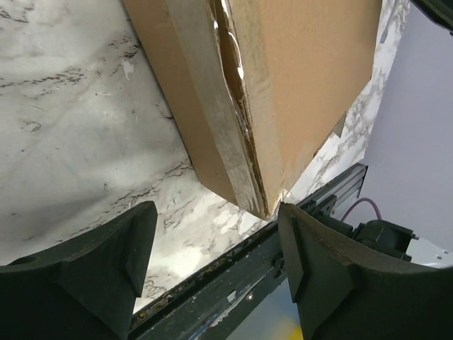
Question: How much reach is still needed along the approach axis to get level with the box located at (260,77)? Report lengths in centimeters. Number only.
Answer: 3.1

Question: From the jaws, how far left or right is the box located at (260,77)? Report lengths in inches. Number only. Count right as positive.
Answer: 0.8

